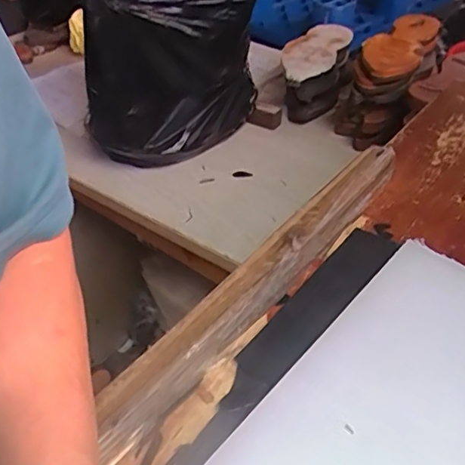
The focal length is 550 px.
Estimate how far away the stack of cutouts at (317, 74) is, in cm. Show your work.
Edges: (321, 24), (300, 124)
Real span ≈ 20.9 cm
Span in the image = sqrt((321 - 300)^2 + (124 - 24)^2) = 102 px
Depth = focal length * real span / span in the image = 550 * 20.9 / 102 = 112.7 cm
